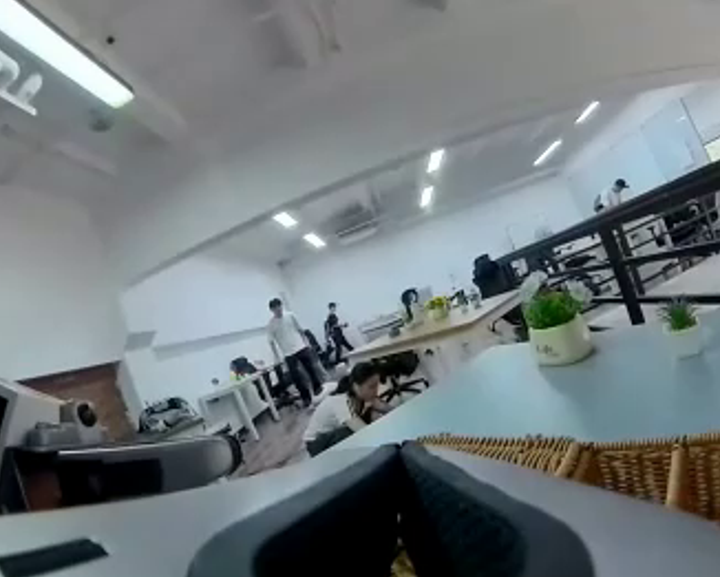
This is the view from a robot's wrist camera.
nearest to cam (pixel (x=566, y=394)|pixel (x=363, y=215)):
Pixel (x=566, y=394).
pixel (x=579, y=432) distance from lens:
0.34 meters.
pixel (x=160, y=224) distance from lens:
2.99 meters.
